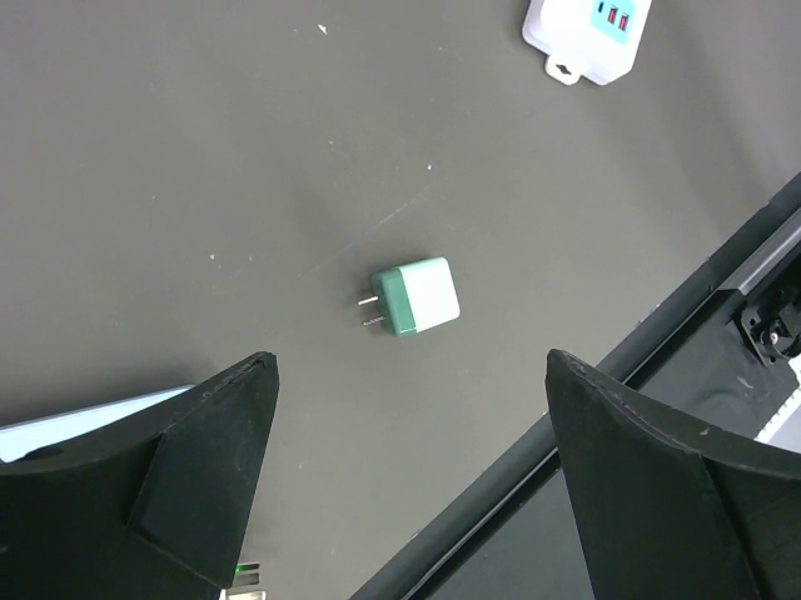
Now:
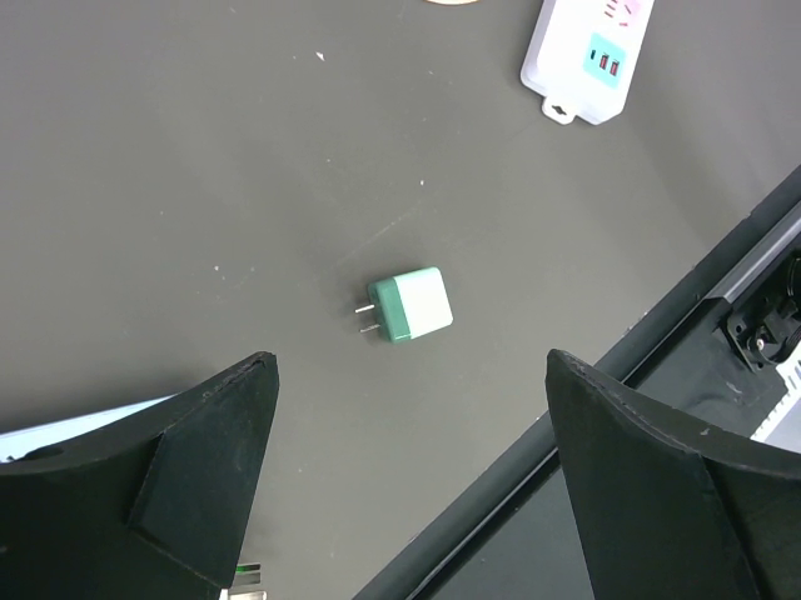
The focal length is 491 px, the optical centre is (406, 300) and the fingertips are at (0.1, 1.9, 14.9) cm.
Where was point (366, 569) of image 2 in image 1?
[366, 566]
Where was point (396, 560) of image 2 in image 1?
[396, 557]
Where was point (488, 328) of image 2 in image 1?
[495, 321]
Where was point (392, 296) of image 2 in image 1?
[397, 288]
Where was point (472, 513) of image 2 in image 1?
[475, 509]
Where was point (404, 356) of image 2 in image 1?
[408, 350]
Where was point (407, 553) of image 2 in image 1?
[408, 549]
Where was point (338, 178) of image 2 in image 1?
[341, 162]
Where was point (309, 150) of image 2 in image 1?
[312, 132]
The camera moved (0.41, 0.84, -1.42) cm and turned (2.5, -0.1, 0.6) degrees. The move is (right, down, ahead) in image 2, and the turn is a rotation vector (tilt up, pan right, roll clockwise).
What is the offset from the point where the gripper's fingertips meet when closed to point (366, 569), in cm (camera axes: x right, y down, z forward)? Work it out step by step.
Same point in image 1: (366, 566)
Lens distortion: small
Without the rotation = (366, 566) rotated by (-2.5, 0.1, -0.6) degrees = (369, 595)
Shift in y = 595 - 569 = 26 px
Pixels from centre = 595 - 300 = 295 px
Depth = (focal length · move down - pixels from centre · move ahead) / shift = (491 · 0.84 - 295 · (-1.42)) / 26 = (412.44 - (-418.9)) / 26 = 831.34 / 26 = 32.0 cm
Right of the camera ≈ -2.7 cm
Down from the camera ≈ 17.7 cm
From the fingertips = (right, down, depth) - fingertips = (-2.7, 17.7, 32.0) - (0.1, 1.9, 14.9) = (-2.8, 15.8, 17.1) cm
Is that point where the fingertips would close? no
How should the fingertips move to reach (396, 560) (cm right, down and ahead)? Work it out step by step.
Same point in image 1: (396, 557)
Lens distortion: small
Without the rotation = (396, 557) rotated by (-2.5, 0.1, -0.6) degrees = (399, 585)
Shift in y = 585 - 560 = 25 px
Pixels from centre = 585 - 300 = 285 px
Depth = (focal length · move down - pixels from centre · move ahead) / shift = (491 · 0.84 - 285 · (-1.42)) / 25 = (412.44 - (-404.7)) / 25 = 817.14 / 25 = 32.7 cm
Right of the camera ≈ -0.7 cm
Down from the camera ≈ 17.5 cm
From the fingertips = (right, down, depth) - fingertips = (-0.7, 17.5, 32.7) - (0.1, 1.9, 14.9) = (-0.8, 15.6, 17.8) cm
Is that point where the fingertips would close? no
